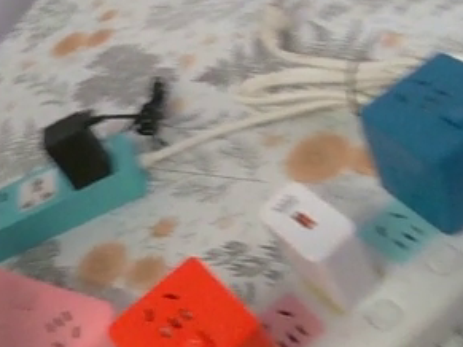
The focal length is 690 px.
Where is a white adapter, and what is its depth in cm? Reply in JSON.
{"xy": [311, 228], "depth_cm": 33.6}
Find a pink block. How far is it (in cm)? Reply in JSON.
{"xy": [34, 344], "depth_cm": 43.1}
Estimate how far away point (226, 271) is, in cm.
44.6
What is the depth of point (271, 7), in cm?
57.4
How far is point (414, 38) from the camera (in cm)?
51.3
